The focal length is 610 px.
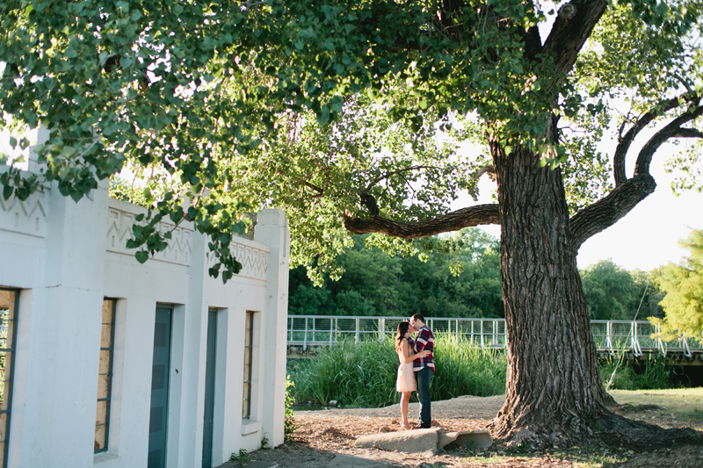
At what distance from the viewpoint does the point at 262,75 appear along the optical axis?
8.56 m

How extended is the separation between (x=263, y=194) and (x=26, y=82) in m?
7.82

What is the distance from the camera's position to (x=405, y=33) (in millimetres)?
6879

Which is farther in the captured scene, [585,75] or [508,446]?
[585,75]

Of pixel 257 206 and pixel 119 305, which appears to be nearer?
pixel 119 305

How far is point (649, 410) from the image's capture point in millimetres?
11461

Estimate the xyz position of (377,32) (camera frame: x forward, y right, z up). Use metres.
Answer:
(6.50, 0.28, 2.15)

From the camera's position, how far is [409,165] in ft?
49.1

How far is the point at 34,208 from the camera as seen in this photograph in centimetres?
488

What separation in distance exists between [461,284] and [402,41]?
47.1m

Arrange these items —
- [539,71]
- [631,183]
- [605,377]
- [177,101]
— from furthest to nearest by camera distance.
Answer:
[605,377] → [631,183] → [539,71] → [177,101]

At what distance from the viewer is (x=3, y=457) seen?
15.5 ft

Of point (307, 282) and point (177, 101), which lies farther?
point (307, 282)

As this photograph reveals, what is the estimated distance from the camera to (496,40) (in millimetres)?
6766

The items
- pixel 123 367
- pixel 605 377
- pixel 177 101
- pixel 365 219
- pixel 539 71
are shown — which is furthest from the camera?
pixel 605 377

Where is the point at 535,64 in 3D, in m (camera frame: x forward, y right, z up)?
(8.19, 2.48, 2.28)

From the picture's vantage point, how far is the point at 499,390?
1739 cm

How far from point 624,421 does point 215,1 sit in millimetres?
7839

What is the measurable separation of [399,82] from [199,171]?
4322 mm

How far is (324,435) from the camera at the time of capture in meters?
9.90

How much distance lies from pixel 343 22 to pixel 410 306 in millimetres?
47289

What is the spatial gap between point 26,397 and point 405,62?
526cm

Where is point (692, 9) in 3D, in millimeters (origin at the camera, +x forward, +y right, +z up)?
(6043, 3384, 2236)
